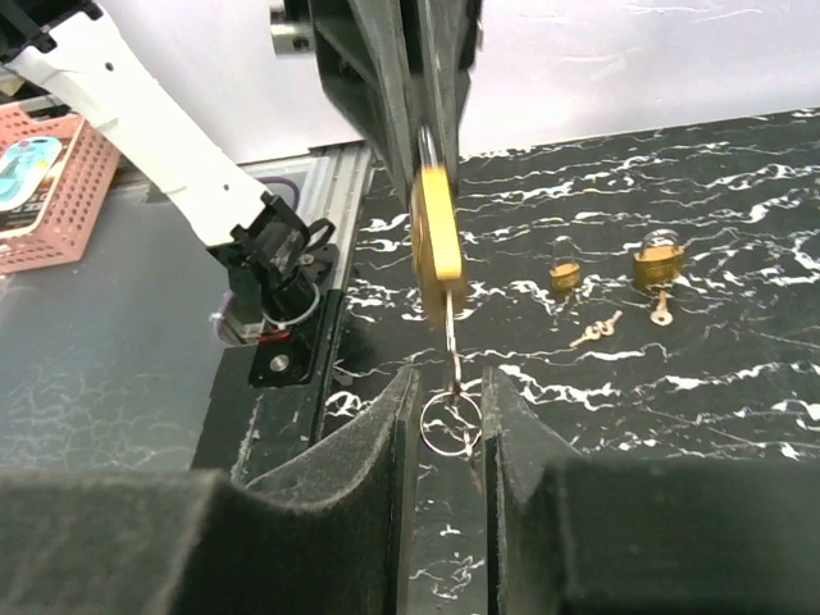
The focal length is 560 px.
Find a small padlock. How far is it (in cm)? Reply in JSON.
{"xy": [565, 269], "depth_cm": 57.6}
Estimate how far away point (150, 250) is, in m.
0.762
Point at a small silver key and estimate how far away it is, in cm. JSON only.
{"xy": [591, 333], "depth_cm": 55.2}
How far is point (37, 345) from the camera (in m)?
0.685
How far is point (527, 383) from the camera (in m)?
0.531
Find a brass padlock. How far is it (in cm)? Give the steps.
Position in the image: (659, 256)
Edges: (633, 260), (683, 260)
Span in pixels = 683 - 633 = 50 px
Actual span ≈ 5.0 cm
Depth = focal length * actual span / span in pixels = 560 * 5.0 / 50 = 56.0 cm
